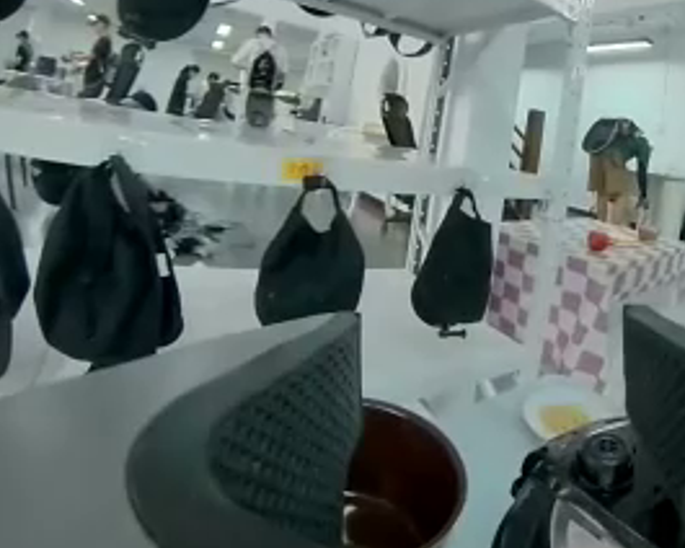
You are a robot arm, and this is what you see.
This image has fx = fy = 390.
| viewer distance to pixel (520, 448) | 0.56 meters. |
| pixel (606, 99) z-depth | 3.66 meters. |
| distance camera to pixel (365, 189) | 0.61 meters. |
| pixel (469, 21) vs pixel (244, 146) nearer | Pixel (244, 146). |
